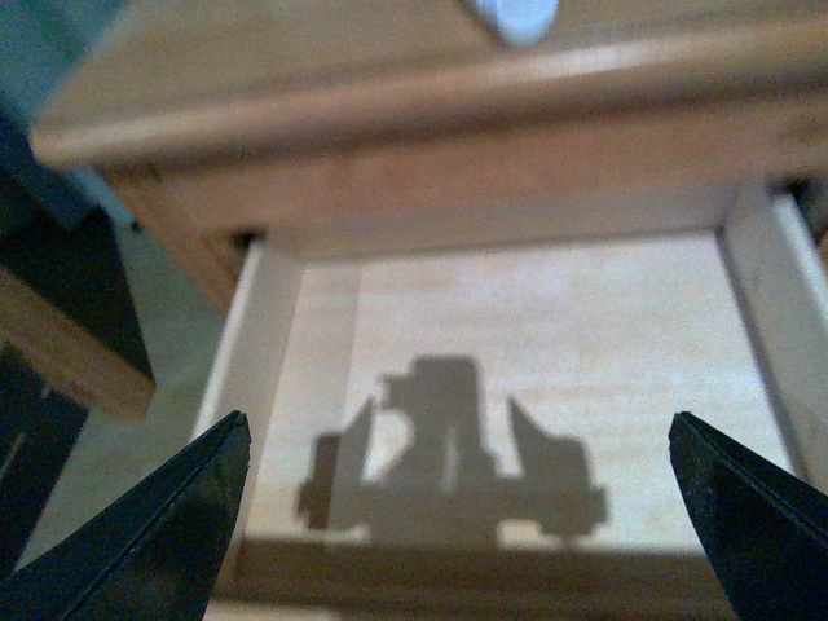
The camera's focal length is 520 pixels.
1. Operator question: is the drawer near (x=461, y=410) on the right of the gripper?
yes
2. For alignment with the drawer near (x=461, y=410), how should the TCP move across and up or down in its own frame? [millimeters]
Right 24 millimeters, down 167 millimeters.
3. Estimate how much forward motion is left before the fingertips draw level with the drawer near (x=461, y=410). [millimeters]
Roughly 202 millimeters.
